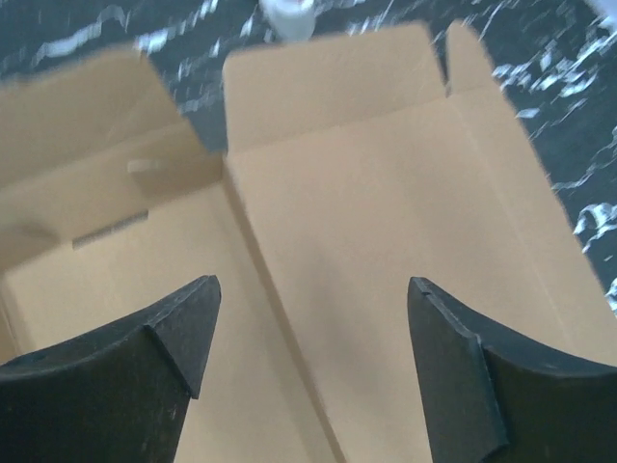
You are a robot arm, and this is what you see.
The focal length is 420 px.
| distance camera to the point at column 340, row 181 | 280 mm. |
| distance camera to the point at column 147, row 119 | 258 mm. |
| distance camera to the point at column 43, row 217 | 292 mm. |
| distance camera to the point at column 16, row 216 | 281 mm. |
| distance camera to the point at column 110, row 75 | 229 mm. |
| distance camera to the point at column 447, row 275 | 295 mm. |
